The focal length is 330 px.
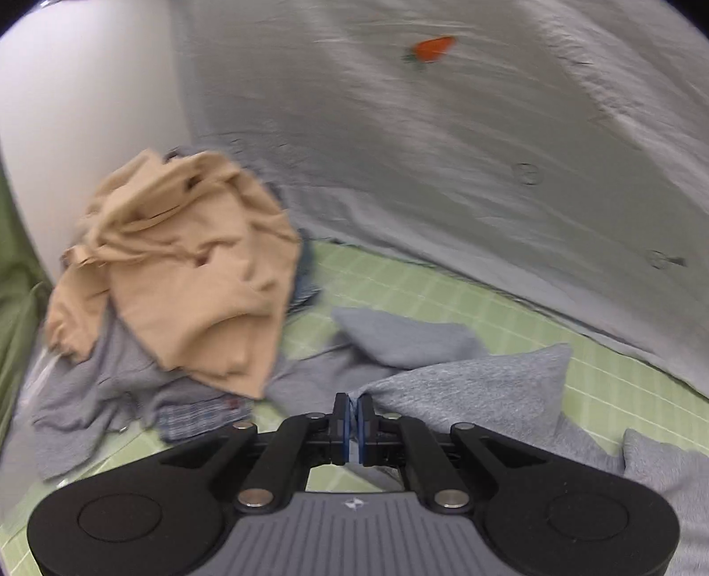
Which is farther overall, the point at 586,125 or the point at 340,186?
the point at 340,186

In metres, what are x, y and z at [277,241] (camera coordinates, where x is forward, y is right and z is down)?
(0.399, -0.094, -0.057)

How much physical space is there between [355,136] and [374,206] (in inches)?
4.38

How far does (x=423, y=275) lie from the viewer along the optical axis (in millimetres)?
447

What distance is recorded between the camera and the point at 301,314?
0.392 metres

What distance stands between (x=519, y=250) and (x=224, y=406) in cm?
38.2

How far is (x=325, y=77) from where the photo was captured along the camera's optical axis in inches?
15.59

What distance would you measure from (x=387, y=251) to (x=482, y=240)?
5.61 inches

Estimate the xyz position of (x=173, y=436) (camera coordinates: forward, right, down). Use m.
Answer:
(0.253, -0.169, 0.133)

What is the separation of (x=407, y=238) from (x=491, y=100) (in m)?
0.233

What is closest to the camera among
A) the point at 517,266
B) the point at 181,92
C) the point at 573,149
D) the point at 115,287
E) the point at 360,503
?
the point at 360,503

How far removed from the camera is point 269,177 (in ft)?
1.951

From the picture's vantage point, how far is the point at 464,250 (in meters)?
0.435

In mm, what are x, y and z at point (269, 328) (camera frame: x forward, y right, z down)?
(330, -87, 40)

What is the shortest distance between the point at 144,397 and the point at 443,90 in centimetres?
46.1

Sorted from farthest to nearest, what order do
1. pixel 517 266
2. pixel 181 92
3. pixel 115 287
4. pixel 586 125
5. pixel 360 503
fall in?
pixel 181 92, pixel 517 266, pixel 115 287, pixel 586 125, pixel 360 503

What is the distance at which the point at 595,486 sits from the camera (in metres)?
0.050

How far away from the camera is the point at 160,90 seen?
1.535 feet

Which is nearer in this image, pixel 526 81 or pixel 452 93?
pixel 526 81

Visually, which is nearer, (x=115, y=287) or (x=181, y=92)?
(x=115, y=287)

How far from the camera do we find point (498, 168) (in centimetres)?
34.5

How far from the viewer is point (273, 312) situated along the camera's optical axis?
343mm

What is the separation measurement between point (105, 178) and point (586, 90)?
0.645 metres
